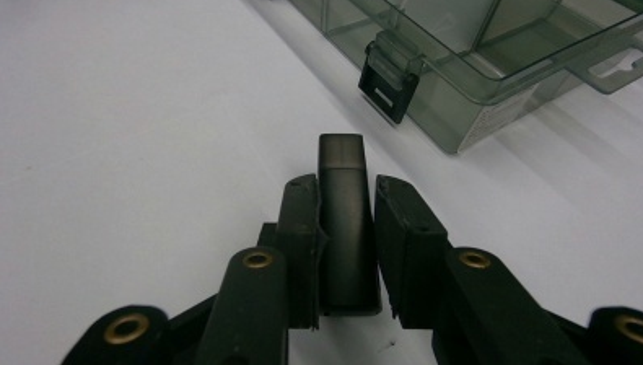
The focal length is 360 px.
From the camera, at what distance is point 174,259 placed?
4.62 inches

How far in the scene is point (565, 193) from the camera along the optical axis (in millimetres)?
142

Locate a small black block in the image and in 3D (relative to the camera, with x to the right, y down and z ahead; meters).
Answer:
[344,209], at (0.006, 0.007, 0.091)

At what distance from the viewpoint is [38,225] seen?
12.1cm

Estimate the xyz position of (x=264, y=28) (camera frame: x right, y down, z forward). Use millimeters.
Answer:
(-31, -84, 193)

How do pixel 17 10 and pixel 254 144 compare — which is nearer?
pixel 254 144

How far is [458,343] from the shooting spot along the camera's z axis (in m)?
0.07

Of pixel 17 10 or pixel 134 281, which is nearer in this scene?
pixel 134 281

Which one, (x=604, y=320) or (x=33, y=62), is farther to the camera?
(x=33, y=62)

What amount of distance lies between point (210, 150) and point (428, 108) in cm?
9.0

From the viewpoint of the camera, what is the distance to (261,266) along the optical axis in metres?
0.07

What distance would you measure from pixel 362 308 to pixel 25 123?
0.521ft

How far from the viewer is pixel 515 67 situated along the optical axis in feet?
0.59

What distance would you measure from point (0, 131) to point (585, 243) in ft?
0.77

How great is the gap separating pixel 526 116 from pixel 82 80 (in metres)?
0.21

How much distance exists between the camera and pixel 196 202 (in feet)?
0.43

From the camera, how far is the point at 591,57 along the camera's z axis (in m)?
0.13

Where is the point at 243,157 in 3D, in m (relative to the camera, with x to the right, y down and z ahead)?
(-0.032, -0.010, 0.143)
